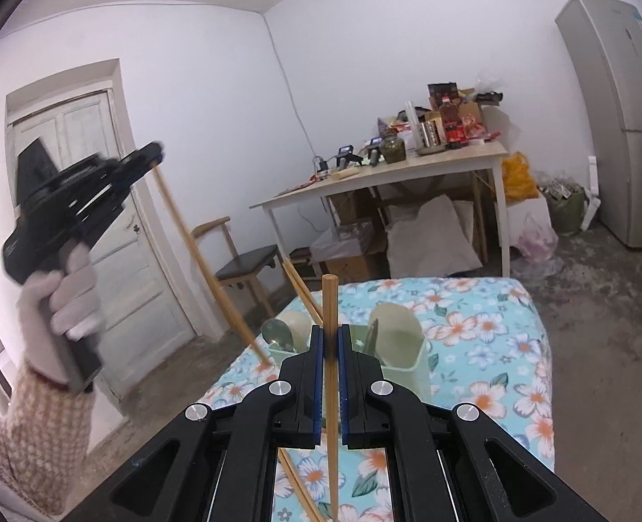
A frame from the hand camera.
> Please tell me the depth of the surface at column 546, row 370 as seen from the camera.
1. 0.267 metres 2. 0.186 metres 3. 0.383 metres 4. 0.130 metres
1.
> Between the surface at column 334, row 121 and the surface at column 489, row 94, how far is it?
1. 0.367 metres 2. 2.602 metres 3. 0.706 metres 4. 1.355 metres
4.
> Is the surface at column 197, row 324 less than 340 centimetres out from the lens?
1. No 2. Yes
2.
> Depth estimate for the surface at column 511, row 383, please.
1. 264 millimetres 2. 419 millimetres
1.
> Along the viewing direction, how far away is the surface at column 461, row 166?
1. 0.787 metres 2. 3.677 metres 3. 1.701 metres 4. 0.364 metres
1.
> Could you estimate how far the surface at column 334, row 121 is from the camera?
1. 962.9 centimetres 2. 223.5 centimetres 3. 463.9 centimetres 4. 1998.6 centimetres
2.
